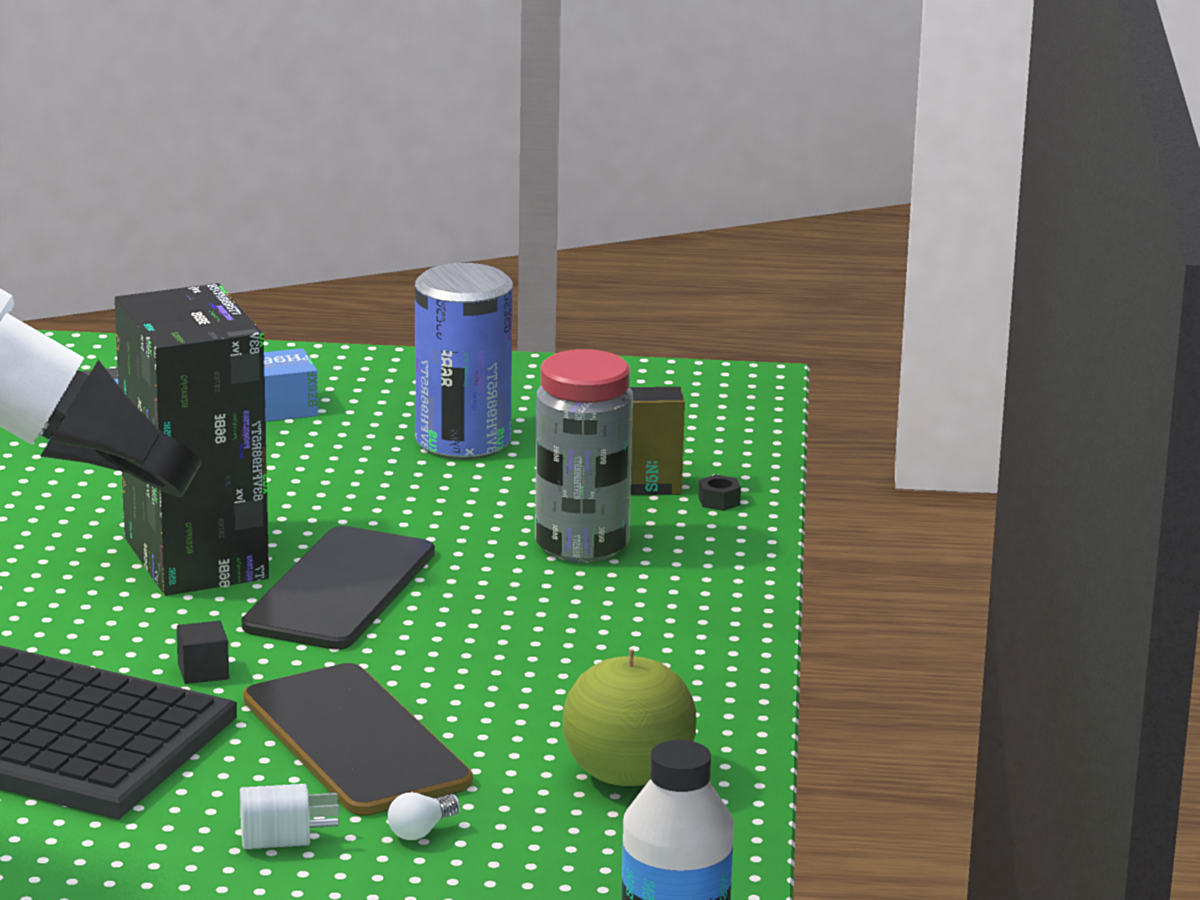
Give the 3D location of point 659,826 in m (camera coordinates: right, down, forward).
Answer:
(0.029, 0.186, 1.663)

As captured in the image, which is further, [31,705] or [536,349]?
[536,349]

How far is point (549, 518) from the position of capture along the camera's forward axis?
7.032 ft

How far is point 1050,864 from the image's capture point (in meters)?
1.89

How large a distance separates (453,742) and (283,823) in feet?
0.51

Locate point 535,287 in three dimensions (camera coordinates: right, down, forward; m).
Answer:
(-0.078, -0.196, 4.044)

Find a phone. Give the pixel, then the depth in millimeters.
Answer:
(356, 737), 1918 millimeters

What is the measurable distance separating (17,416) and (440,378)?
27.41 inches

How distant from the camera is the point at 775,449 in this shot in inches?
91.48

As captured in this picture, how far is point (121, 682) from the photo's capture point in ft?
6.41

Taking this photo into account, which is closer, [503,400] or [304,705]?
[304,705]

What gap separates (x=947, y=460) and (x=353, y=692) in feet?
8.13

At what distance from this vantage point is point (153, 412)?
2.06 meters

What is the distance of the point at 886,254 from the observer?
5200mm

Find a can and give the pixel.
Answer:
(463, 360)

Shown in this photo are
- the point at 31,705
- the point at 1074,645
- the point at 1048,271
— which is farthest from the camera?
the point at 1048,271

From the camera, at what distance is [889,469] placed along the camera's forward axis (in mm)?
4454

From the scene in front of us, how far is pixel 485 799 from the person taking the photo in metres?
1.87

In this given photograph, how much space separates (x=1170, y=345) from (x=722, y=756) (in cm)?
57.9
